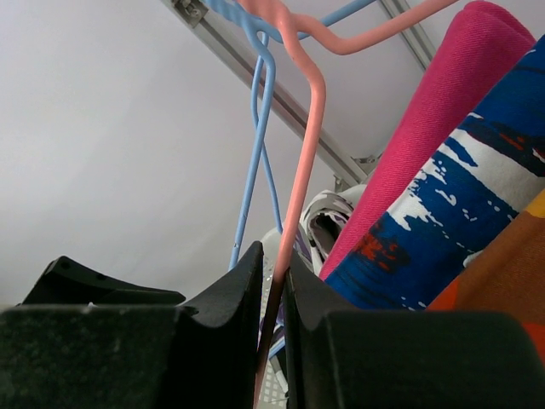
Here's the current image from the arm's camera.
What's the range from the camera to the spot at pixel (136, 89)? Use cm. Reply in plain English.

The distance between the lens and the spot at pixel (136, 89) is 58 centimetres.

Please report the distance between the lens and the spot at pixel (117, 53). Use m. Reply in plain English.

The spot at pixel (117, 53) sits 0.54 metres from the camera.

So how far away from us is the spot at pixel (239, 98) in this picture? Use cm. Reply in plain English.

The camera is separated from the spot at pixel (239, 98) by 63 centimetres.

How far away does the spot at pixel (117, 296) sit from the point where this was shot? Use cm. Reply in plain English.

Along the camera's viewing axis, the spot at pixel (117, 296) is 31 centimetres out.

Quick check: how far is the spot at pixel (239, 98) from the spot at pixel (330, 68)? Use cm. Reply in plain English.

The distance of the spot at pixel (239, 98) from the spot at pixel (330, 68) is about 19 centimetres.

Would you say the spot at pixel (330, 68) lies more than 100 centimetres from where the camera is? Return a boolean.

false

